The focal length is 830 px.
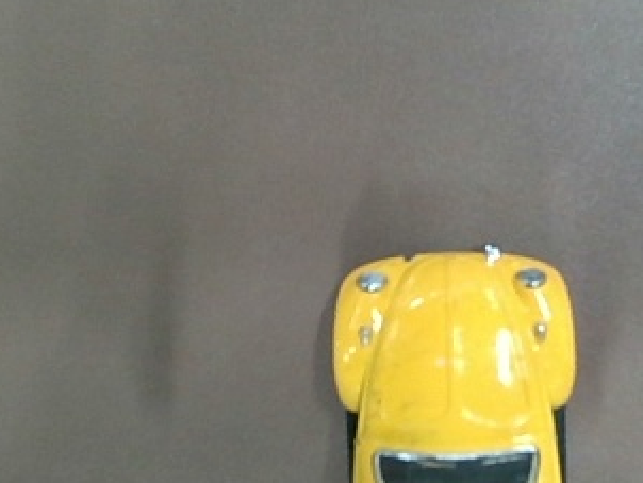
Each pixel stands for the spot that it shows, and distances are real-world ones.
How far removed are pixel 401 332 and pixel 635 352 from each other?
2.13 inches

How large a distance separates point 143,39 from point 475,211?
76 millimetres

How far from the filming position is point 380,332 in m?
0.147

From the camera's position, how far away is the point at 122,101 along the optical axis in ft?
0.570

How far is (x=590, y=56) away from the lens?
0.159 meters

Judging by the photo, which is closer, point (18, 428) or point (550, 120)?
point (550, 120)

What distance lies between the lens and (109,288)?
177 millimetres

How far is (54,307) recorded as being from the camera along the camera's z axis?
0.179 meters

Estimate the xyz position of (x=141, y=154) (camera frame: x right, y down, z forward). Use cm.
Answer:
(-3.6, -1.8, 17.4)

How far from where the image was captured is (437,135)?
16.5 cm

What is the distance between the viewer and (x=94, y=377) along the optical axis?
0.179 meters

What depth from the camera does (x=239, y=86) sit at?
17.0 cm

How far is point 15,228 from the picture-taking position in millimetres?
179

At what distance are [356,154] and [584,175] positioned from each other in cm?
4.6

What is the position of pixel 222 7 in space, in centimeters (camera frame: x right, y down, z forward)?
(-2.0, -4.7, 16.9)

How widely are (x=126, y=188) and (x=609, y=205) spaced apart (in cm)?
9.9

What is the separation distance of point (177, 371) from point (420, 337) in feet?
0.193

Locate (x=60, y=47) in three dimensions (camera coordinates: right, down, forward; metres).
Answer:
(-0.052, -0.040, 0.175)

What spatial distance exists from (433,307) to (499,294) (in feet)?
0.039
